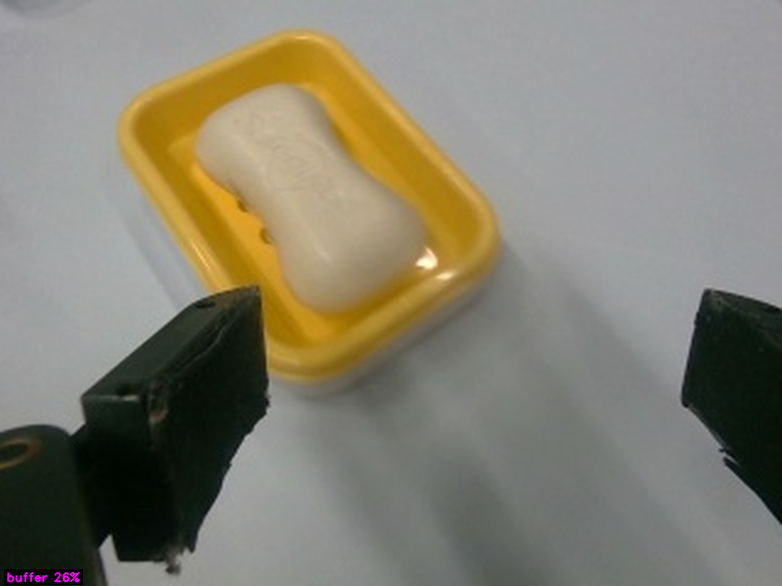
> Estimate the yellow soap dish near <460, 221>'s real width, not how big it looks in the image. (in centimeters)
9.3 cm
